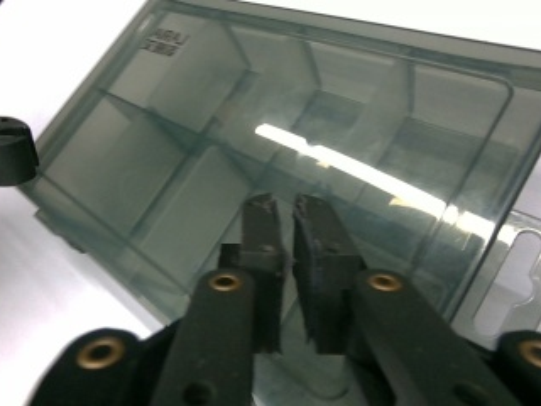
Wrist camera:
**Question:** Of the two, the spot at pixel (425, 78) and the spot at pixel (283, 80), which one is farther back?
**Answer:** It's the spot at pixel (283, 80).

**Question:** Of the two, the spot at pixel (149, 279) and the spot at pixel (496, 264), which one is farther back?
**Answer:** It's the spot at pixel (149, 279).

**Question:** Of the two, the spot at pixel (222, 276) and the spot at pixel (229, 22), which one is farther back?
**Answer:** It's the spot at pixel (229, 22).

